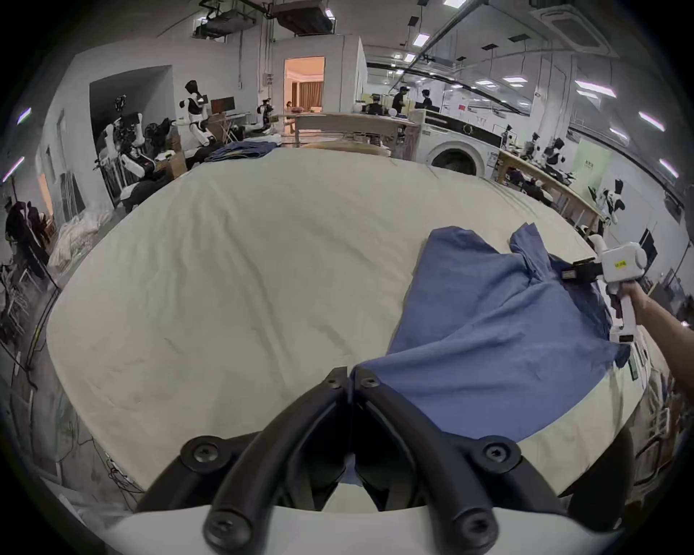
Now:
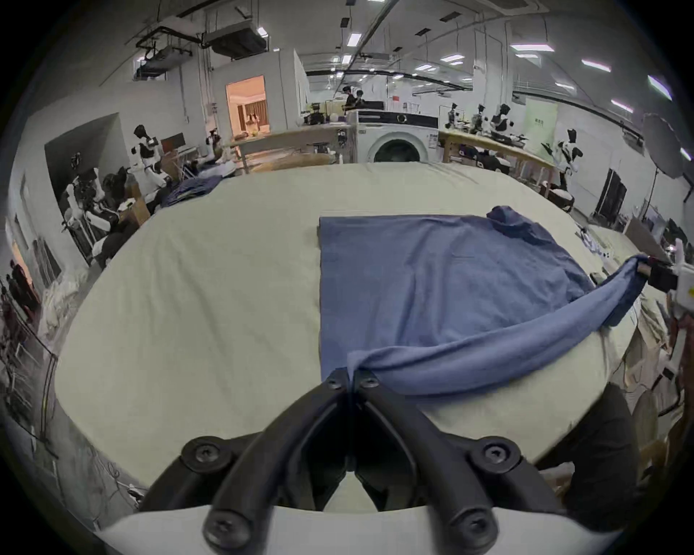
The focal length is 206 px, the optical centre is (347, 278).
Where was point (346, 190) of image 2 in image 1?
[414, 187]
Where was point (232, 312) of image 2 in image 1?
[292, 294]
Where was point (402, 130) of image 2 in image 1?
[465, 141]
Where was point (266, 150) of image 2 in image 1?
[318, 130]
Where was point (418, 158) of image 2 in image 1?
[474, 173]
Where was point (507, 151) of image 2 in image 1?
[555, 186]
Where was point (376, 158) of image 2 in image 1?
[434, 163]
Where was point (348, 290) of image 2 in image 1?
[432, 297]
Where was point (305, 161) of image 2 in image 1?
[357, 149]
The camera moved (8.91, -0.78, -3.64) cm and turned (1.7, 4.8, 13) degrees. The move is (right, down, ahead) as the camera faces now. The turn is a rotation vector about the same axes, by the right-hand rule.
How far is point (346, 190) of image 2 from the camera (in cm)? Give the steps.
Same point in image 1: (414, 187)
Lens distortion: too large to triangulate
Depth by eye ≈ 58.9 cm
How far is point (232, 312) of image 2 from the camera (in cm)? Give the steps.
Same point in image 1: (292, 294)
Lens distortion: too large to triangulate
Depth by eye ≈ 26.7 cm
